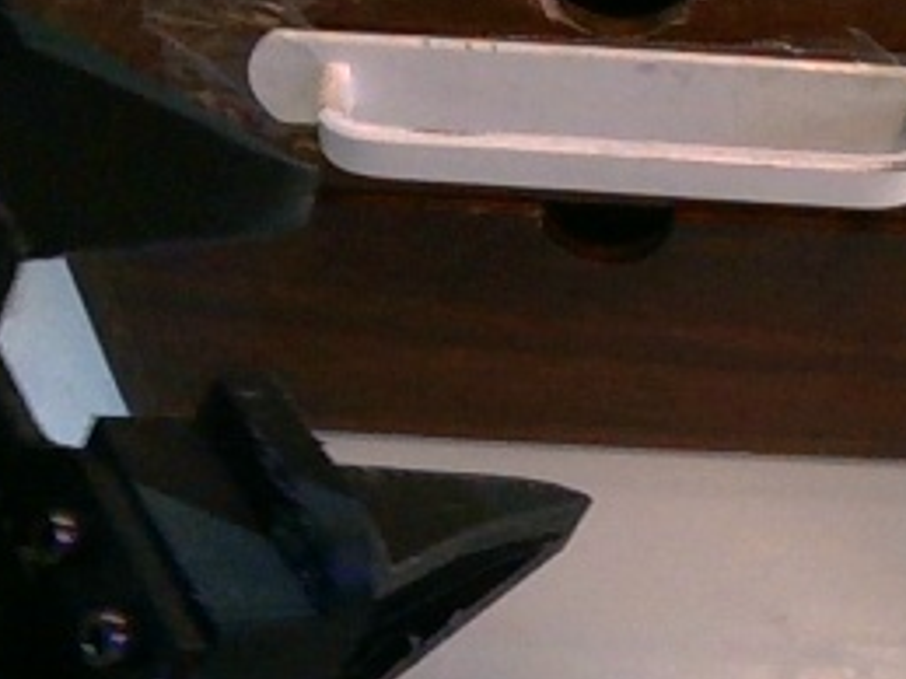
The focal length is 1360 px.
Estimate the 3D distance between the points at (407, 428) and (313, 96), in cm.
13.6
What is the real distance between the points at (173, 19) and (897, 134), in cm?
20.2
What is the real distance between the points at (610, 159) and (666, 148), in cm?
1.6
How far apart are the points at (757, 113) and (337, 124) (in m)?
0.115
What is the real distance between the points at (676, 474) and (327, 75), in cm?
19.2
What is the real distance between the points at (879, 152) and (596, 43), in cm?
8.3
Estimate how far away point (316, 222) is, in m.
0.257
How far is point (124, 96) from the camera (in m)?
0.221
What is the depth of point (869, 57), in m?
0.370
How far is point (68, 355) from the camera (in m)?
0.522
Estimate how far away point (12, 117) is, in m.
0.211
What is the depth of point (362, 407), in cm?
47.1
